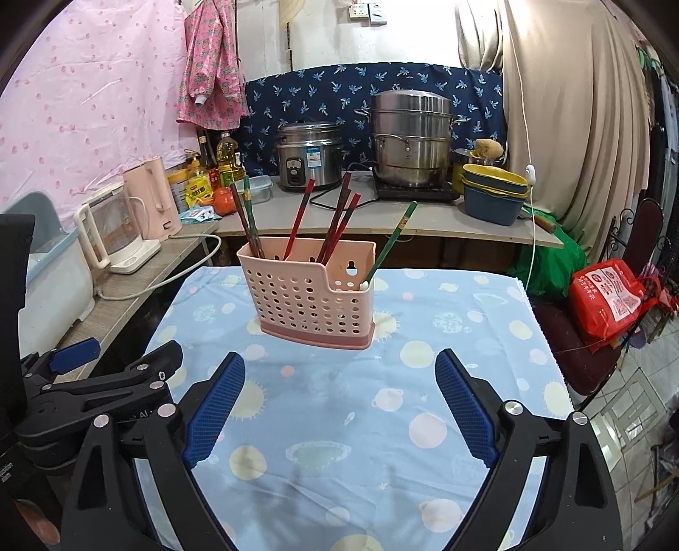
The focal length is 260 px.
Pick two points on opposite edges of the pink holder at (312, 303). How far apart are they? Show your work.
Actual span ≈ 16.2 cm
Edge pixels: (302, 343), (308, 238)
Span in pixels = √((308 − 302)² + (343 − 238)²) = 105 px
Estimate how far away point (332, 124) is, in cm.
84.4
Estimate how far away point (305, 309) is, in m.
0.363
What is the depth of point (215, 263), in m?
0.848
